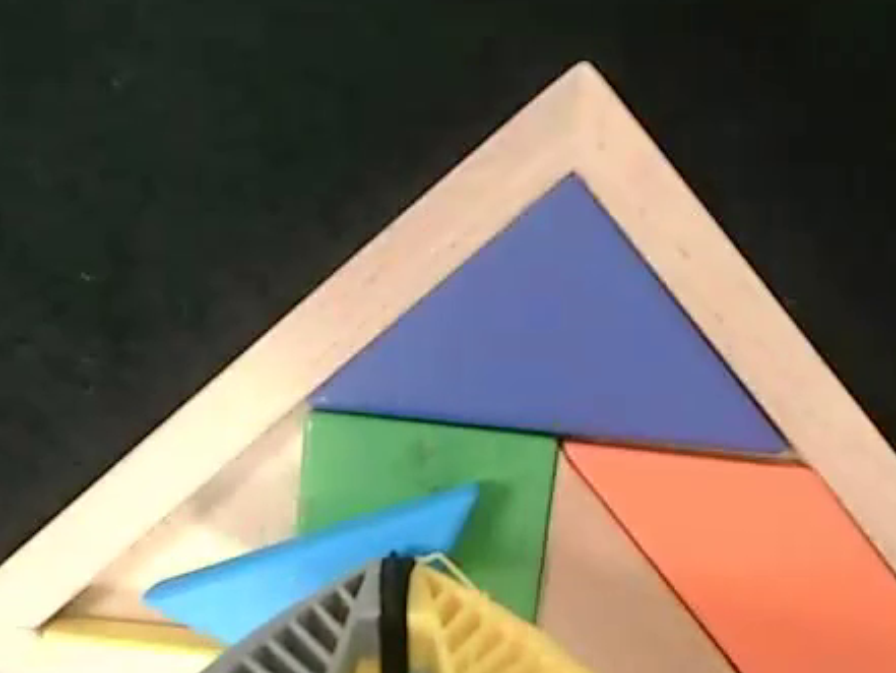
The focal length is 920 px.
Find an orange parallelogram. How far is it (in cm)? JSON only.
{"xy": [769, 572], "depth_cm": 12.5}
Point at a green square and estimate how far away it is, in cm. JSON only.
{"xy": [425, 482], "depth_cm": 12.5}
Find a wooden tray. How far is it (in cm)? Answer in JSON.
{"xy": [708, 279], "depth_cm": 11.7}
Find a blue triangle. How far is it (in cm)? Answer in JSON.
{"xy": [555, 330], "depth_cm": 12.0}
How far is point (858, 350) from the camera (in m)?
0.121
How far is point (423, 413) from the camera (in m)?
0.123
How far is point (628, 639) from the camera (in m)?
0.130
